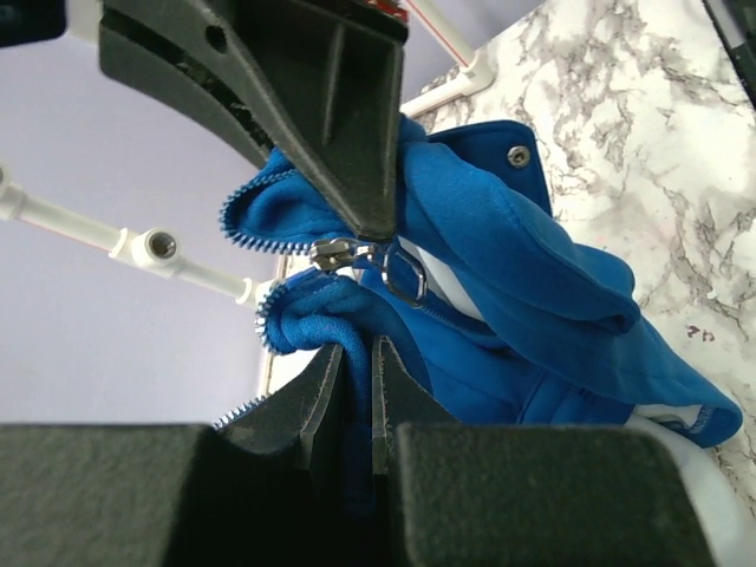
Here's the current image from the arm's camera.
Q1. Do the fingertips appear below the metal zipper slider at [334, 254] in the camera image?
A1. Yes.

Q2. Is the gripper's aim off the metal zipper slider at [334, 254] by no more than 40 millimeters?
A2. Yes.

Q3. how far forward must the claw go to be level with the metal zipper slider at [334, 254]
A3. Something like 20 millimeters.

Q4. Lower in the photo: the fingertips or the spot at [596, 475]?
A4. The spot at [596, 475] is lower in the photo.

